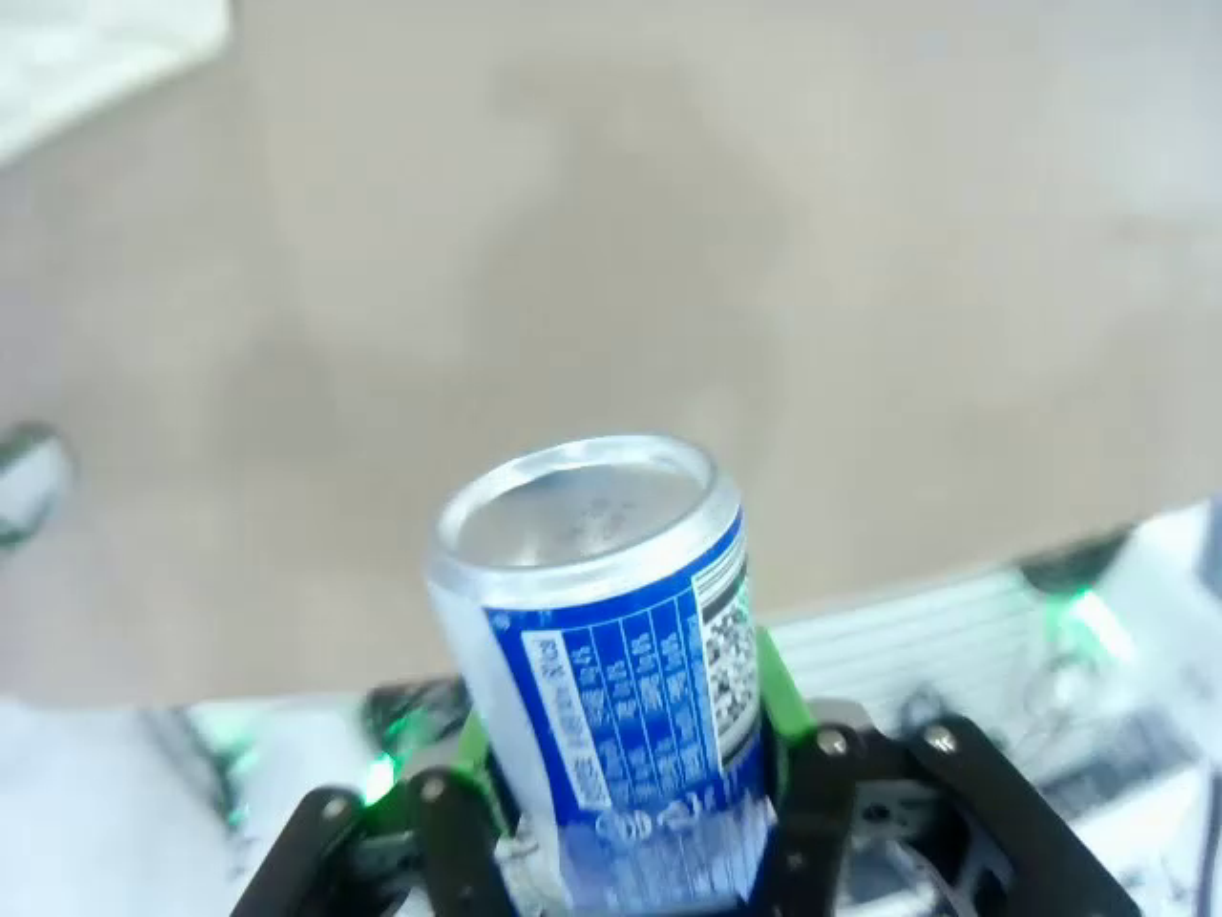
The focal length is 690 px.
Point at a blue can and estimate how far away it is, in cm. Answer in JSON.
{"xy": [611, 652], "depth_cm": 9.3}
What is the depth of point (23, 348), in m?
0.271
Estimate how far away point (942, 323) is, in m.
0.316
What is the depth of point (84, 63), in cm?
21.0
